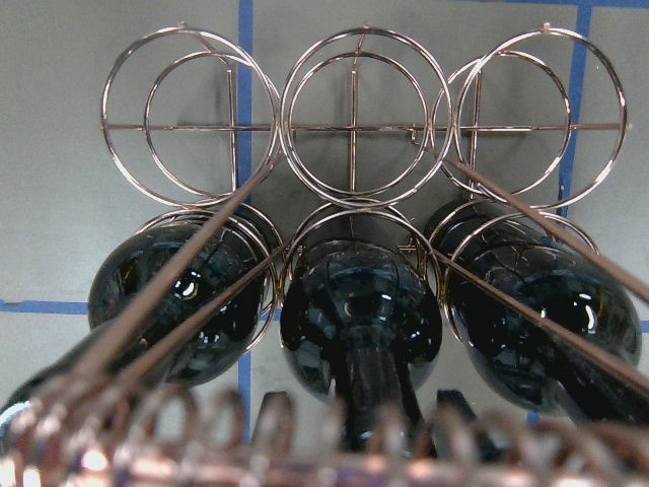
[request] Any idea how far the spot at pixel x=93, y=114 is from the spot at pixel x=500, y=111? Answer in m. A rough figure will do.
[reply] 0.29 m.
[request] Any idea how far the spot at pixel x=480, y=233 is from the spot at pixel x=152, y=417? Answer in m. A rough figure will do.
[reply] 0.20 m.
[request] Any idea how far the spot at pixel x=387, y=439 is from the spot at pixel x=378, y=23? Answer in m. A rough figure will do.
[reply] 0.29 m.
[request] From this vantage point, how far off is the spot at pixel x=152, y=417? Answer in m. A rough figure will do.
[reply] 0.12 m.
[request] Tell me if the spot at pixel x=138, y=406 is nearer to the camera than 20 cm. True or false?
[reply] True.
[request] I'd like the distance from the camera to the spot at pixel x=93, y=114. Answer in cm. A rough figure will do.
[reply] 34 cm.
